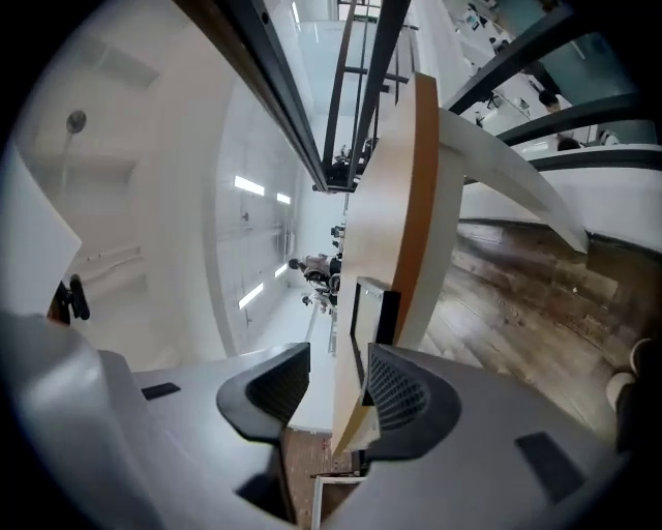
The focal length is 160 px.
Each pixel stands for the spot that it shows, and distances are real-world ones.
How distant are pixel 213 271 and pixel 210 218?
0.617 metres

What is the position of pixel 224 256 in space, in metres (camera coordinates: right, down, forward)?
(-2.800, -0.241, 3.525)

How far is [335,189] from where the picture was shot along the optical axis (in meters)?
1.219

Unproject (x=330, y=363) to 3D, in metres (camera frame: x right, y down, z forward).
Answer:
(-0.124, 2.829, 4.091)

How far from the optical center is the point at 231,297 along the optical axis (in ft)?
12.438

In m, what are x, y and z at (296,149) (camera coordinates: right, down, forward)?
(-0.145, -0.438, 0.504)

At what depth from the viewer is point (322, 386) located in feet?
11.025

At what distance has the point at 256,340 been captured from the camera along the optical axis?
168.22 inches

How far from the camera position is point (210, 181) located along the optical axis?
132.7cm

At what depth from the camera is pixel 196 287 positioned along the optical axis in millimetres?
1539

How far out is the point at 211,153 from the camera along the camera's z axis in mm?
1222

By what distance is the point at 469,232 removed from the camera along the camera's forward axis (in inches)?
34.20

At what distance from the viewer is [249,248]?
15.088 ft
